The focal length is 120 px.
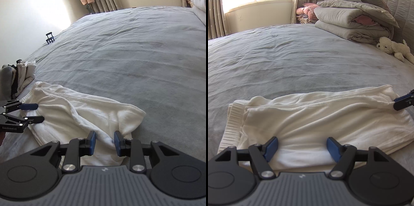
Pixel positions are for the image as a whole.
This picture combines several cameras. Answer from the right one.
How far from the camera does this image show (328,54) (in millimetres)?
417

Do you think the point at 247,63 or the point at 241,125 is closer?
the point at 241,125

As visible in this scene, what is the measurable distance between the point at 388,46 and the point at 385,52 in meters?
0.051

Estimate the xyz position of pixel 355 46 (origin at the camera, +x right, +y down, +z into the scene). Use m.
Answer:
(0.251, -0.318, 0.574)

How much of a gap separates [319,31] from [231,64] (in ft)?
2.461

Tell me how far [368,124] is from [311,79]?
0.532 ft

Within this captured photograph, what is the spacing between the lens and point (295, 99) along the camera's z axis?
0.201m

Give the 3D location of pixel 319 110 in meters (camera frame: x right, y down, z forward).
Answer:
(0.012, 0.011, 0.183)

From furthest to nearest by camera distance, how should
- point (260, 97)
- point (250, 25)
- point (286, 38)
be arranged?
1. point (250, 25)
2. point (286, 38)
3. point (260, 97)

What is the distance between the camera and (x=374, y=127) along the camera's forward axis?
172mm

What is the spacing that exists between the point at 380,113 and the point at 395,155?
0.082 m

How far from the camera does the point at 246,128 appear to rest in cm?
14.0

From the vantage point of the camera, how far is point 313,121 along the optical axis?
169 millimetres

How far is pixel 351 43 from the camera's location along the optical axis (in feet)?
1.990

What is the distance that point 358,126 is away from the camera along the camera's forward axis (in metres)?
0.173

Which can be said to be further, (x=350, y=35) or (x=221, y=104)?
(x=350, y=35)

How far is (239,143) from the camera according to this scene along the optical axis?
4.69 inches
